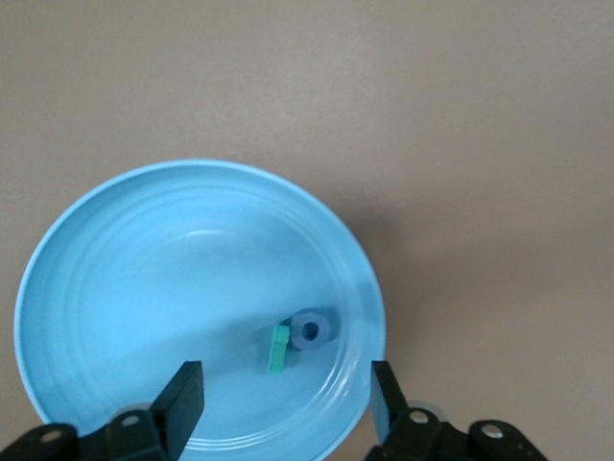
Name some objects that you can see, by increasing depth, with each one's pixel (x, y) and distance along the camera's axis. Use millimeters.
blue plate: [159, 267]; 214 mm
green block: [281, 333]; 218 mm

